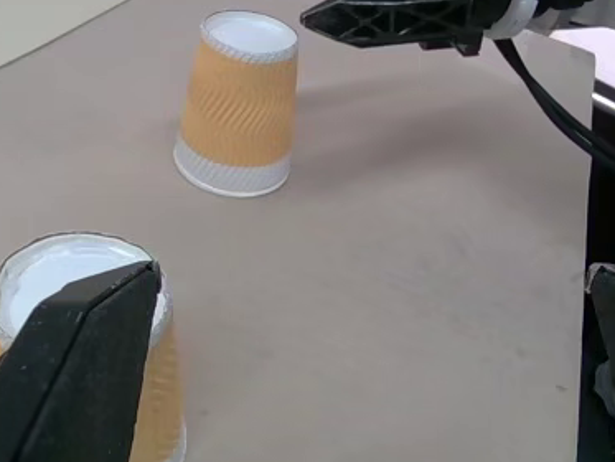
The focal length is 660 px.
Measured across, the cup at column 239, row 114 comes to 6cm.
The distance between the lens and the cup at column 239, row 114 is 36cm.
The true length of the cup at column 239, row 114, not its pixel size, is 10cm.
